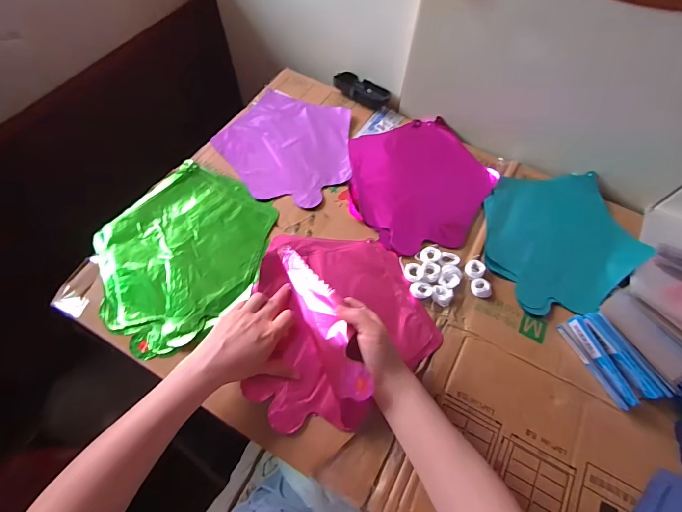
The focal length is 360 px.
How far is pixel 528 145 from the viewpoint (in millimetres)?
634

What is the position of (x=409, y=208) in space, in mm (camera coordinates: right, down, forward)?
(109, -76, 568)

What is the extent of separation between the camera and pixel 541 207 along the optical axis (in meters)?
0.597

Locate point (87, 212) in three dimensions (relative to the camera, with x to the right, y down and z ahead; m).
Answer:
(-0.716, -0.124, 1.008)

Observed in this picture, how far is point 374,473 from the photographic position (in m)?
0.416

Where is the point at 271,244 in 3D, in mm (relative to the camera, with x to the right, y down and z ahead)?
(-103, -16, 527)

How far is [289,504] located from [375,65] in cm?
75.4

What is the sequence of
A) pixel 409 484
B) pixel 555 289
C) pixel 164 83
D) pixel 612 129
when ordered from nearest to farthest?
pixel 409 484 < pixel 555 289 < pixel 612 129 < pixel 164 83

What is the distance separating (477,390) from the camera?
45.4cm

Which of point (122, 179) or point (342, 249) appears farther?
point (122, 179)

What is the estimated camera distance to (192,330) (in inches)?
18.68

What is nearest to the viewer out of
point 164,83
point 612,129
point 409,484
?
point 409,484

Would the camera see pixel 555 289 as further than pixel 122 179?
No

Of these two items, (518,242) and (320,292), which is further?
(518,242)

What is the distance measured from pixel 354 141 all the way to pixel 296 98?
154mm

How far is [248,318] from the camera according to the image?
17.14 inches

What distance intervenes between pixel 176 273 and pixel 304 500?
14.75 inches

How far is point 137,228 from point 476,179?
54.4cm

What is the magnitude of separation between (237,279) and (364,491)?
30.9 centimetres

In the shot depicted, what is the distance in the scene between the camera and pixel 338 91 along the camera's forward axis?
0.692 meters

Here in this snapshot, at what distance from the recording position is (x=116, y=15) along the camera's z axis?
0.784 meters

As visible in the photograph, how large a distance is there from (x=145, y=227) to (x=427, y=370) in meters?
0.457

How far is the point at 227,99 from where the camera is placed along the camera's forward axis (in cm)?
100.9
